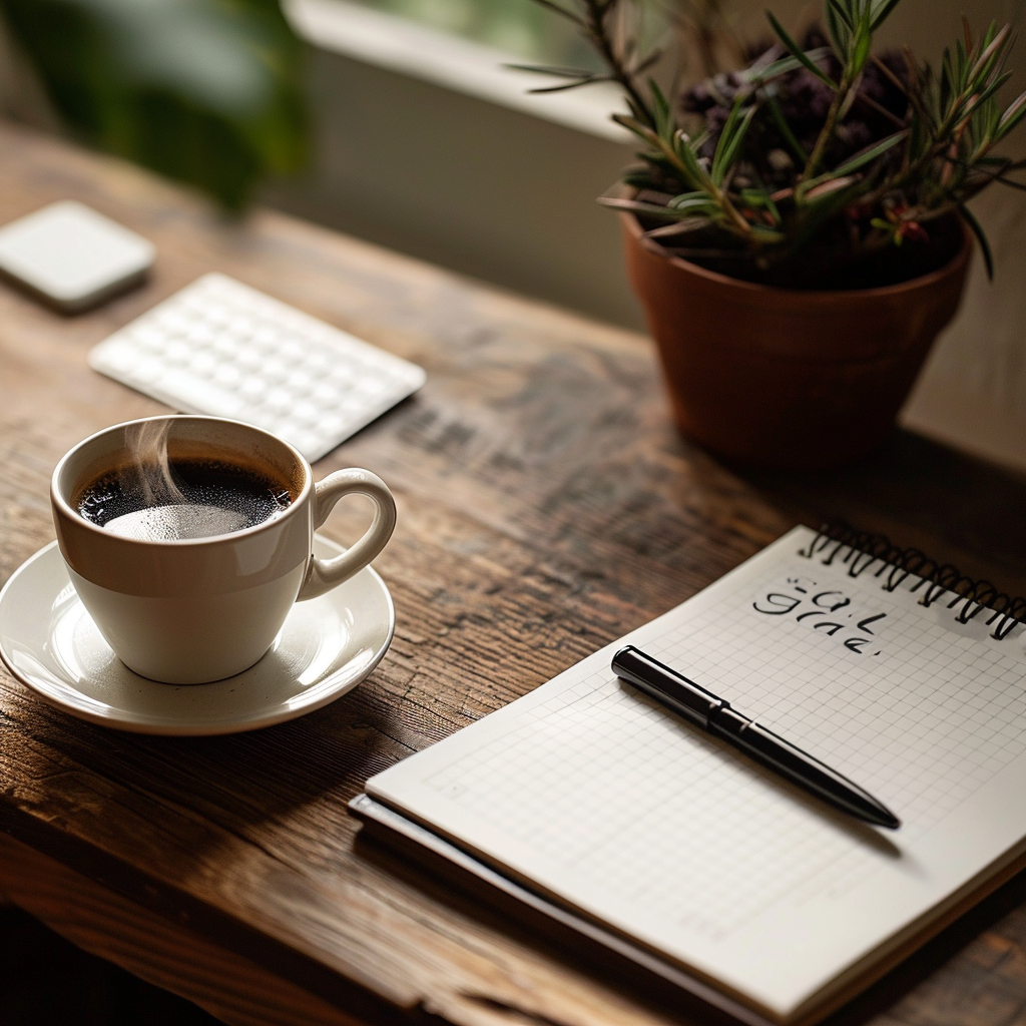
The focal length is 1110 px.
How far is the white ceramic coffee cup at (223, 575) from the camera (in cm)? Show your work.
Edges: (54, 522), (396, 522)
True span parallel to the image plane ≈ 18.2 cm
Span in the image = 396 - 54 = 342 px
Depth = focal length · true span / span in the image = 1110 · 18.2 / 342 = 59.1 cm
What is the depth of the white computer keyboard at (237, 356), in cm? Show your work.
Edges: (89, 354), (424, 381)
True span parallel to the image plane ≈ 28.8 cm
Span in the image = √((424 - 89)² + (381 - 354)²) = 336 px
Depth = focal length · true span / span in the image = 1110 · 28.8 / 336 = 95.1 cm
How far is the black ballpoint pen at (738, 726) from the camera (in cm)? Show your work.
Edges: (615, 656), (898, 824)
True span parallel to the image plane ≈ 17.5 cm
Span in the image = √((898 - 615)² + (824 - 656)²) = 329 px
Depth = focal length · true span / span in the image = 1110 · 17.5 / 329 = 59.0 cm
